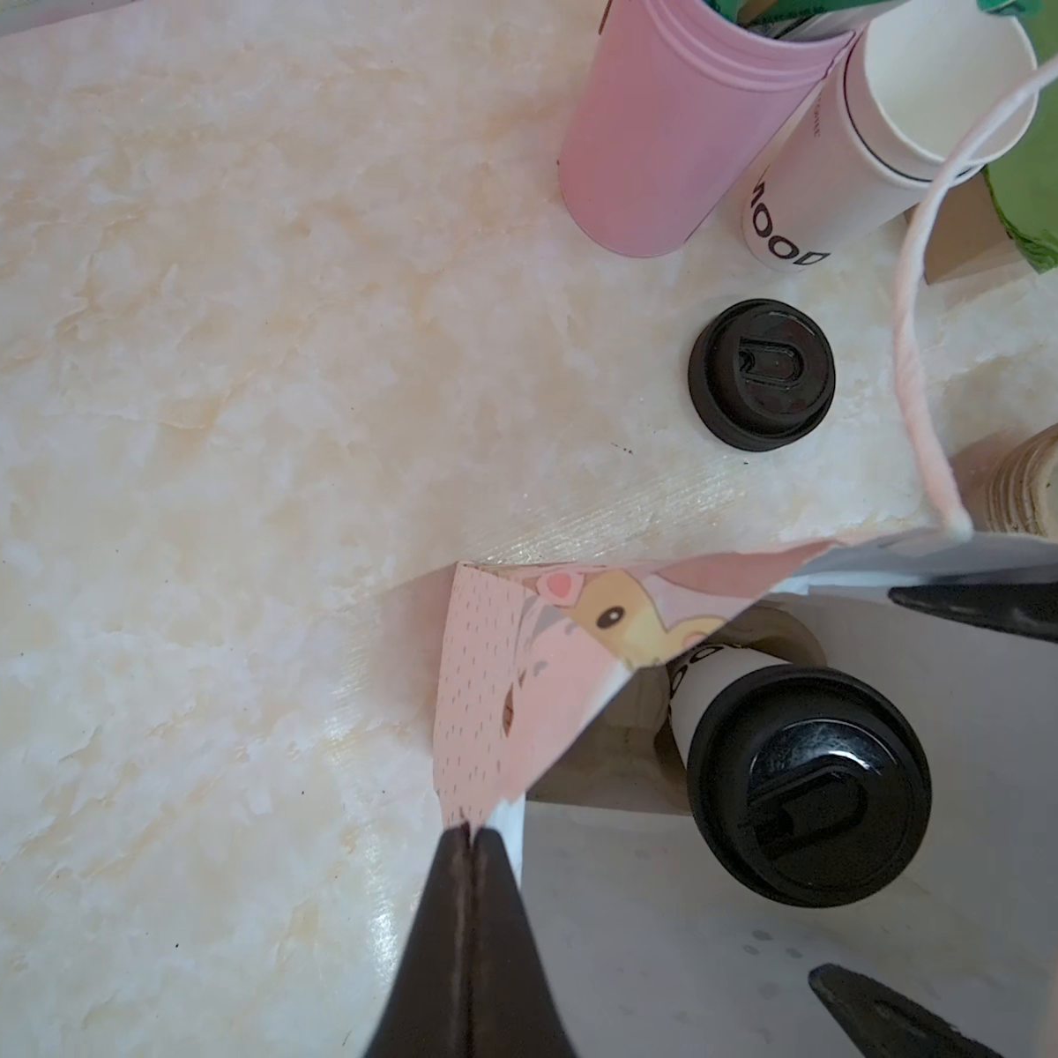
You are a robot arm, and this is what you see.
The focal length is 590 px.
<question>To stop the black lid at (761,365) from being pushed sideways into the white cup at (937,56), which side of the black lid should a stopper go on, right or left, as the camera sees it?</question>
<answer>Right.</answer>
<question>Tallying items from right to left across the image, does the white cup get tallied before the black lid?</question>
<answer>Yes.</answer>
